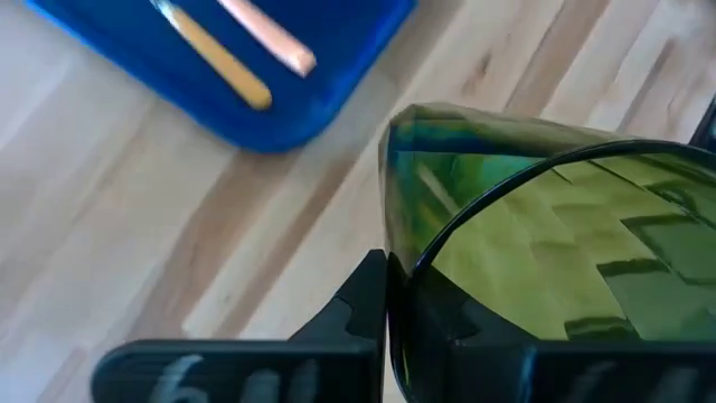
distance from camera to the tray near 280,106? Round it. 31 cm
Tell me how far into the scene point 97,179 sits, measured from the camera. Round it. 28 cm
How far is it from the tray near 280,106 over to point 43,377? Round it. 28 cm
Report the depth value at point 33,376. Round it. 27 cm
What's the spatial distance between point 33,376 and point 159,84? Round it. 24 cm
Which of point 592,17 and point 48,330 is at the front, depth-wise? point 48,330
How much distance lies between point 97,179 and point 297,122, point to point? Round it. 16 cm
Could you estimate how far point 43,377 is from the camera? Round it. 27 cm
